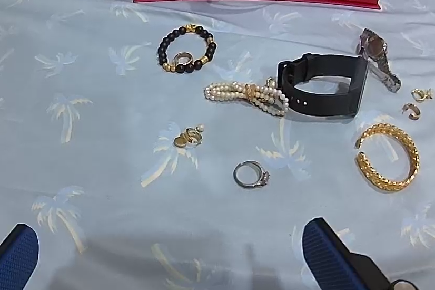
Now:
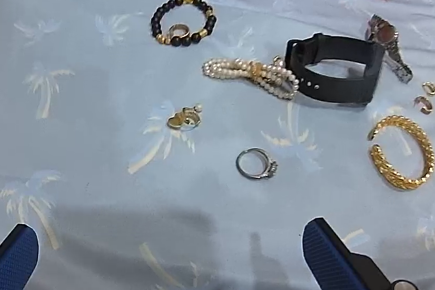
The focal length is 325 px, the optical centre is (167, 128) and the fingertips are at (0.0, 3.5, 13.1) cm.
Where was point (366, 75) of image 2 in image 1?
[350, 90]
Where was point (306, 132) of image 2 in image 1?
[297, 144]
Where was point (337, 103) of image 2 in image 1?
[325, 116]
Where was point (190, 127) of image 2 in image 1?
[194, 145]
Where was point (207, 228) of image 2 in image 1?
[209, 231]
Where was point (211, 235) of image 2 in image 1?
[213, 237]
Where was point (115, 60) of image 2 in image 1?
[127, 88]
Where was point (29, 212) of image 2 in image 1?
[58, 222]
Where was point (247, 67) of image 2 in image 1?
[243, 90]
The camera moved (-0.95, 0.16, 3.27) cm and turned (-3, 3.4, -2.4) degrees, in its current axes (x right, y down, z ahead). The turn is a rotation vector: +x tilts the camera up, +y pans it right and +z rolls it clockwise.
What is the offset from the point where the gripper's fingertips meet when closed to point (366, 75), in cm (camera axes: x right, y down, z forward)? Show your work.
In image 1: (350, 90)
Lens distortion: too large to triangulate
Depth: about 19.2 cm
Right of the camera: about 13.7 cm
Down from the camera: about -3.6 cm
Offset = (right, down, depth) - fingertips = (13.7, -3.6, 19.2) - (0.0, 3.5, 13.1) = (13.7, -7.1, 6.1) cm
Is that point where the fingertips would close? no
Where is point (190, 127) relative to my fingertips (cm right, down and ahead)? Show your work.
In image 1: (194, 145)
Lens distortion: small
Without the rotation = (194, 145) rotated by (3, -3.4, 2.4) degrees = (174, 129)
Parallax in x = 174 - 190 = -16 px
Pixels from centre = 174 - 167 = 7 px
Depth = (focal length * move right - pixels from centre * move ahead) / parallax = (325 * (-0.95) - 7 * 3.27) / (-16) = (-308.75 - 22.89) / (-16) = -331.64 / (-16) = 20.7 cm
Right of the camera = (x - centre x) * depth / focal length = (190 - 167) * 20.7 / 325 = 1.5 cm
Down from the camera = (y - centre y) * depth / focal length = (127 - 128) * 20.7 / 325 = -0.1 cm
Offset = (right, down, depth) - fingertips = (1.5, -0.1, 20.7) - (0.0, 3.5, 13.1) = (1.5, -3.6, 7.6) cm
Is that point where the fingertips would close? no
